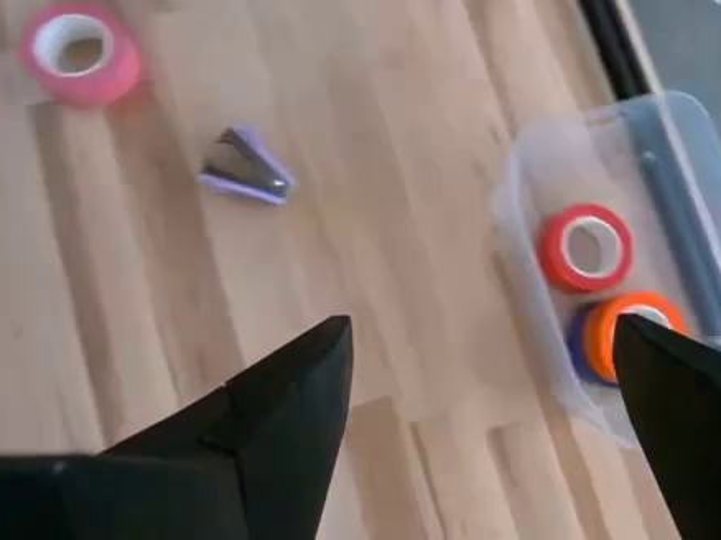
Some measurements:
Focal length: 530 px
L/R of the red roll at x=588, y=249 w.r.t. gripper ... right
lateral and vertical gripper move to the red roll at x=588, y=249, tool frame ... right by 9 cm, then down by 8 cm
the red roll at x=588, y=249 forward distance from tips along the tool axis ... 26 cm
